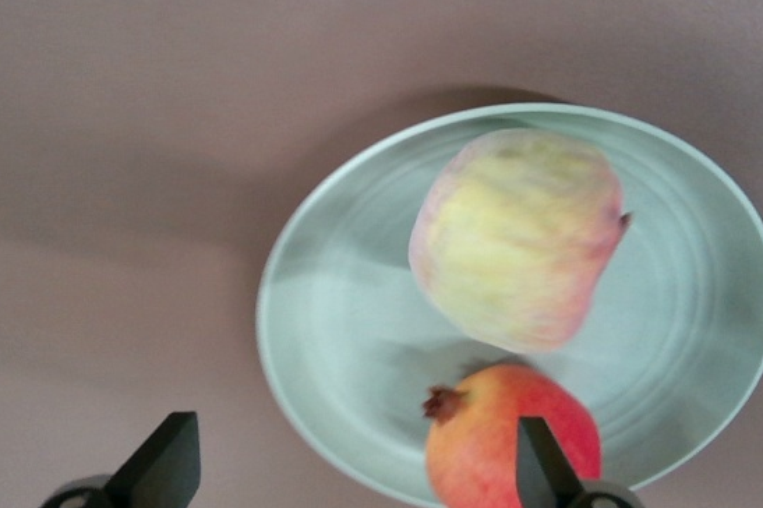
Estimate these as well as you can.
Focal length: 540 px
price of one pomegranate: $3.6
After going 10 cm forward, am I still short of the spot @ (505,458)? Answer yes or no.
no

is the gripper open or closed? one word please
open

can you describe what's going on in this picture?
a pale green round plate sits on a plain brownish-pink surface with two fruits on it, one pale yellow-green with pink patches and one red-orange that looks like a pomegranate. two dark gripper fingers poke in from the bottom edge, and soft shadows fall across the surface to the left.

Need to align with the spot @ (505,458): what's my horizontal and vertical correction in cm?
About 5.6 cm to the right and 4.2 cm down.

How far am I from the pale yellow-green fruit @ (518,240), measured at the fingertips in cm?
Something like 7.5 cm.

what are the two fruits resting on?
a pale green plate

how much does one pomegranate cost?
one pomegranate costs $3.6.

